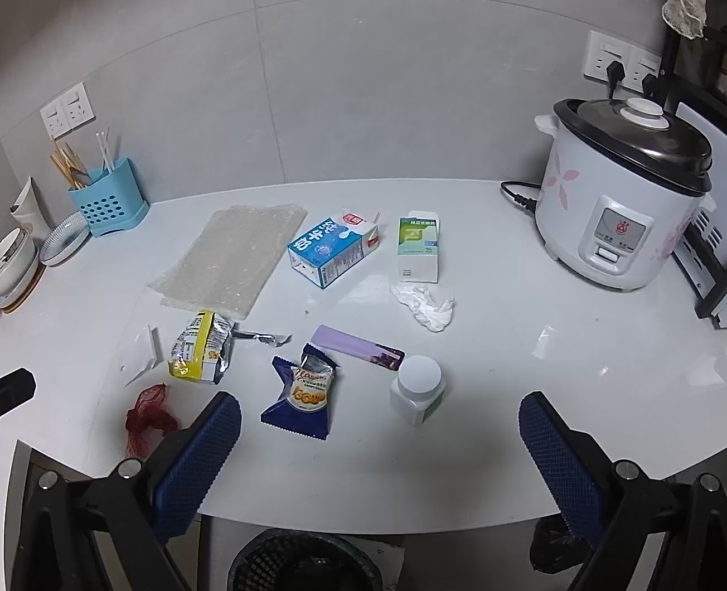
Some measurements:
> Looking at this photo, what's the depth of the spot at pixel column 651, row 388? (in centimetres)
30.2 centimetres
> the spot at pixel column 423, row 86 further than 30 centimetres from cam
yes
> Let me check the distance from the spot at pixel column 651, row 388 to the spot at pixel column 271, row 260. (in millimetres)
542 millimetres
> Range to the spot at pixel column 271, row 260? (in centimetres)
48.3 centimetres
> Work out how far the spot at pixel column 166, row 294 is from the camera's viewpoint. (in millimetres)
458 millimetres
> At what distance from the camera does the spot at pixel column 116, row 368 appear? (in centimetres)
37.7 centimetres
